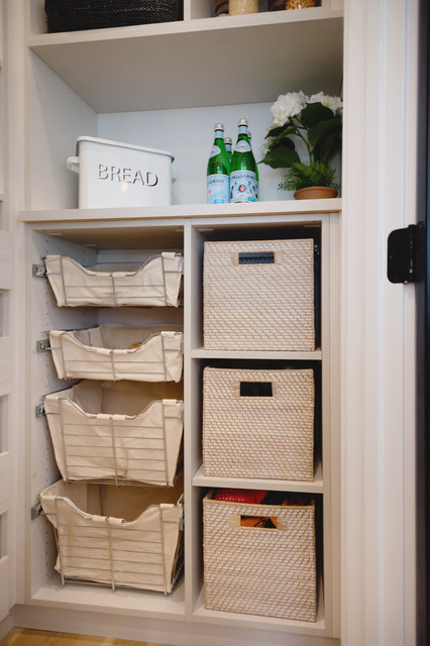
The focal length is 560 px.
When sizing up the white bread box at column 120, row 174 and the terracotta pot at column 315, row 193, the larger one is the white bread box.
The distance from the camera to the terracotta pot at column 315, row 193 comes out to 188cm.
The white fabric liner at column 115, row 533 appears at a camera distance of 190cm.
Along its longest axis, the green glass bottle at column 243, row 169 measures 28cm.
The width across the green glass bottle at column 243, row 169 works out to 9cm.
